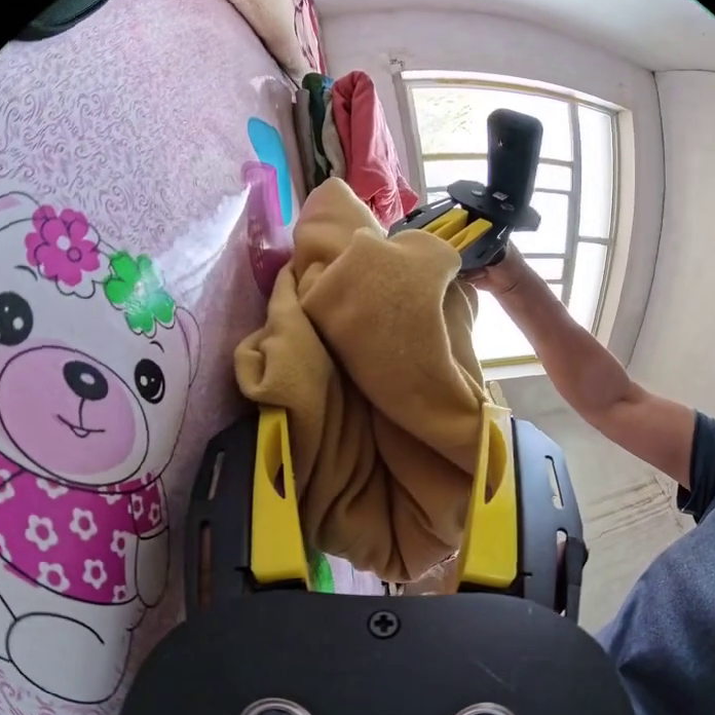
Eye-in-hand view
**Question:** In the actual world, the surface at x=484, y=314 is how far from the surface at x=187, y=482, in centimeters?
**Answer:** About 260 centimeters.

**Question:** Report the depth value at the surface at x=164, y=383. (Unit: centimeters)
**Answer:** About 10 centimeters from the camera.

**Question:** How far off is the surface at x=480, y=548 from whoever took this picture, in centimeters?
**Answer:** 6 centimeters, roughly.

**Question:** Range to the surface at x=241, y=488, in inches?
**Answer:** 3 inches.

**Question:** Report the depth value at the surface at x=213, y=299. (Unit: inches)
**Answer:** Depth: 6 inches.

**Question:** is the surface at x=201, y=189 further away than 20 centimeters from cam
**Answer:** no

